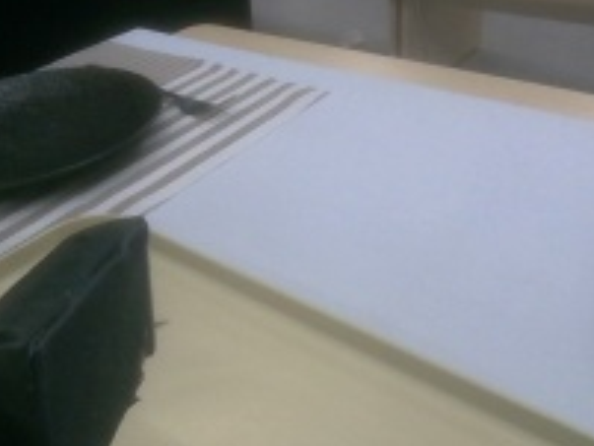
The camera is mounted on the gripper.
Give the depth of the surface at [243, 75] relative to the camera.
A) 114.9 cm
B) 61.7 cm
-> B)
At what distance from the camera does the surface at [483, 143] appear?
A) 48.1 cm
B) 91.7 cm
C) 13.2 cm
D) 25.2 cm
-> A)
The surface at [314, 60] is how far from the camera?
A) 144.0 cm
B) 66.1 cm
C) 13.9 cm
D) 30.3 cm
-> B)
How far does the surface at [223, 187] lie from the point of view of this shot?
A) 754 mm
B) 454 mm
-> B)
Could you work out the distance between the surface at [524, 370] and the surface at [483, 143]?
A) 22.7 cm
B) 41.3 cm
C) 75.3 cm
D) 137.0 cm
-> A)
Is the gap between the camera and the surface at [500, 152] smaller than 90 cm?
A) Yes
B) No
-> A)
